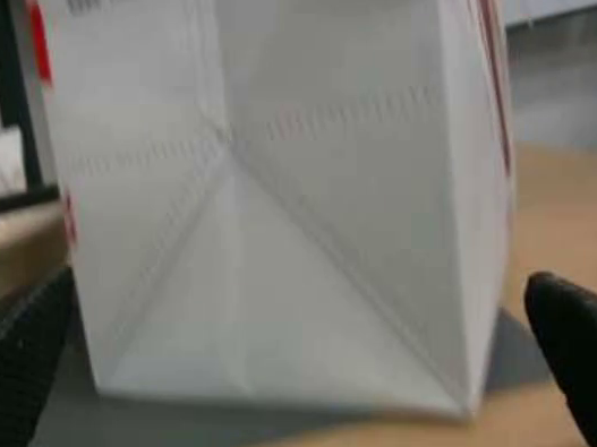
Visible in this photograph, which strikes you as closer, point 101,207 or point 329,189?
point 329,189

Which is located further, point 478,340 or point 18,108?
point 18,108

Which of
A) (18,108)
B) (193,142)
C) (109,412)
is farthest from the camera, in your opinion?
(18,108)

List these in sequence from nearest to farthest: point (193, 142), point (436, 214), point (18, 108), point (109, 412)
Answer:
point (436, 214) → point (193, 142) → point (109, 412) → point (18, 108)

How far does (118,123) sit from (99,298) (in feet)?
0.239

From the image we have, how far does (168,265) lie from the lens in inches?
10.57

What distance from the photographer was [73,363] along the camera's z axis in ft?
1.203

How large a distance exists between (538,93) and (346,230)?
10.310 ft

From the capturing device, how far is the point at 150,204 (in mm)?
267

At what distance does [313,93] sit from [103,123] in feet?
0.364

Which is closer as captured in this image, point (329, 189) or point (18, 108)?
point (329, 189)

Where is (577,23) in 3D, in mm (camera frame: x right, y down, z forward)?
(1432, -772, 3006)

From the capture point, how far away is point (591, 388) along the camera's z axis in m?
0.104

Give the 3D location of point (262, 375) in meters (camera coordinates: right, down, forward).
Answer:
(-0.017, 0.054, 0.257)

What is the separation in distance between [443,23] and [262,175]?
86mm

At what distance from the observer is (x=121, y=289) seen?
0.922 ft

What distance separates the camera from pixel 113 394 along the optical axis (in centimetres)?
30.3

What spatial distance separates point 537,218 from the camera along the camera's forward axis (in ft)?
1.527

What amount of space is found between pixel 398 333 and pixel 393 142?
0.058 m

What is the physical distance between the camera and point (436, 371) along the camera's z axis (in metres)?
0.220

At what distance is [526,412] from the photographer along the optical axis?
223 mm

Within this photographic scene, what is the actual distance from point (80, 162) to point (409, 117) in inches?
6.54

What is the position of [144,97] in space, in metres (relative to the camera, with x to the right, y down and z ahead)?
(-0.073, -0.044, 0.258)
